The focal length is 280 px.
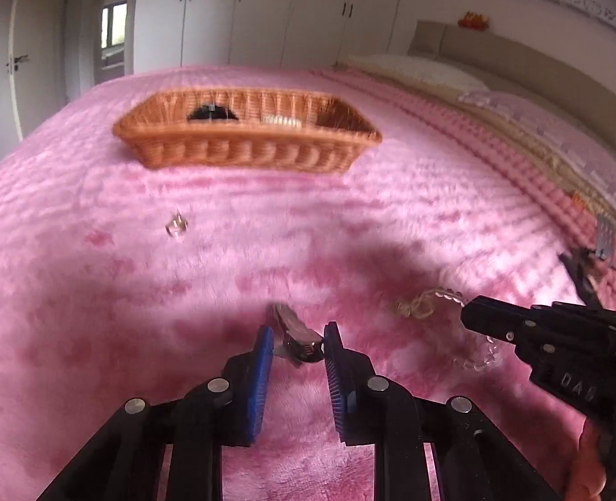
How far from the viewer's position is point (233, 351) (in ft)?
0.436

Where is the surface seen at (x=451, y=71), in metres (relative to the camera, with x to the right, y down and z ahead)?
(0.666, -0.838, 0.952)

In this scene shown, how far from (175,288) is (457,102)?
106.4cm

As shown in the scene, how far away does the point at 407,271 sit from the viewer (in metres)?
0.206

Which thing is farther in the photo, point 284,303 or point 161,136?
point 161,136

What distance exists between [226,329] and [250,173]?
7.32 inches

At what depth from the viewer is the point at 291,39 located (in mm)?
1675

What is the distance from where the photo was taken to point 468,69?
1161 mm

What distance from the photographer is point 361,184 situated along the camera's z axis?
0.305 meters

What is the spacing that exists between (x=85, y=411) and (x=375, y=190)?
32.0cm

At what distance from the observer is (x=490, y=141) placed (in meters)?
0.666

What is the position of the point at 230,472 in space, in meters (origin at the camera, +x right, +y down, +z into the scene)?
(-0.033, 0.095, 0.086)

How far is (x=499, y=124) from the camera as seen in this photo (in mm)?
675

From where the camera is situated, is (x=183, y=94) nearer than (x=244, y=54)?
Yes

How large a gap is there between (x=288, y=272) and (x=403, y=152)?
355mm

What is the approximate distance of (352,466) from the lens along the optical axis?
9.7cm

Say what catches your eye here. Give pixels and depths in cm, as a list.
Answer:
- pink plush bed cover [389,201]: 28.6 cm

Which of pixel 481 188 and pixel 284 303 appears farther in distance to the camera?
pixel 481 188
